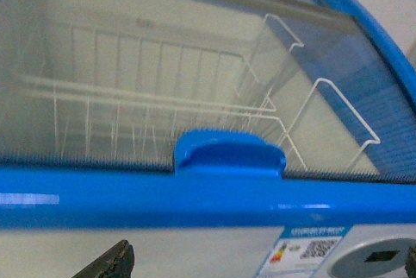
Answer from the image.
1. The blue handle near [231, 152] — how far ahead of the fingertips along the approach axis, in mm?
135
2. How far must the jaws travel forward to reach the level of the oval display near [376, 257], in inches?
7
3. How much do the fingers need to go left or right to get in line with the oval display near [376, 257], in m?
0.12 to the right
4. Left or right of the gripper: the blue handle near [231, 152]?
left
